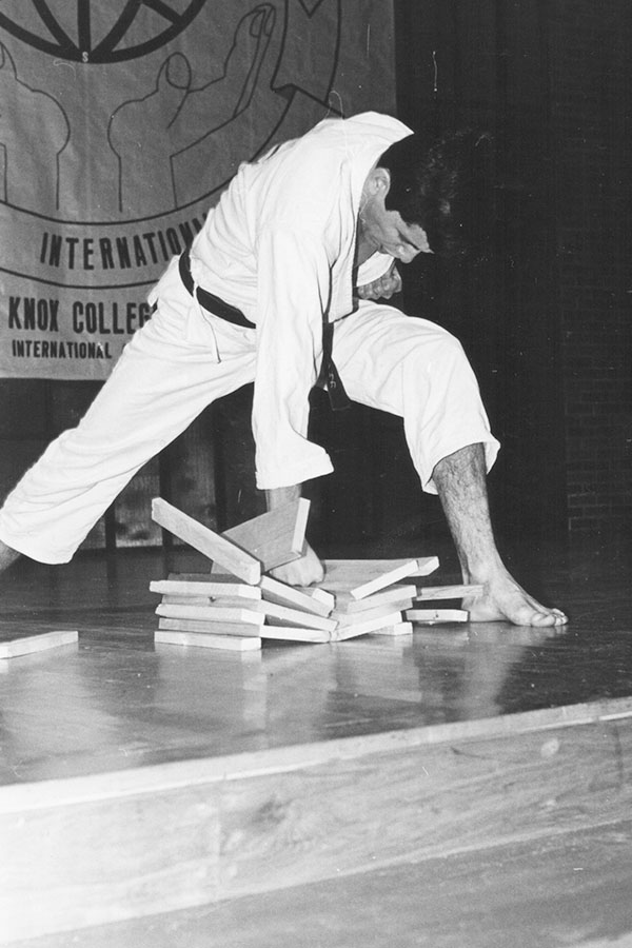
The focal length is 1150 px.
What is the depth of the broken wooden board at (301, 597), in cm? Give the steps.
Edges: (259, 583), (333, 607)
Actual size ≈ 14.8 cm
Size in the image = √((333 - 259)² + (607 - 583)²) = 78 px
Depth = focal length · actual size / size in the image = 1150 · 14.8 / 78 = 218.2 cm
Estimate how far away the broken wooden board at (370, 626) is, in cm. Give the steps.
Edges: (330, 637), (401, 617)
Actual size ≈ 14.5 cm
Size in the image = √((401 - 330)² + (637 - 617)²) = 74 px
Depth = focal length · actual size / size in the image = 1150 · 14.5 / 74 = 225.3 cm
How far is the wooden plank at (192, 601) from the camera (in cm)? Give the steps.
Edges: (161, 599), (216, 601)
Actual size ≈ 11.1 cm
Size in the image = √((216 - 161)² + (601 - 599)²) = 55 px
Depth = focal length · actual size / size in the image = 1150 · 11.1 / 55 = 232.1 cm
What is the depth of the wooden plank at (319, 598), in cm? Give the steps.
Edges: (306, 588), (330, 614)
Actual size ≈ 6.8 cm
Size in the image = √((330 - 306)² + (614 - 588)²) = 35 px
Depth = focal length · actual size / size in the image = 1150 · 6.8 / 35 = 223.4 cm
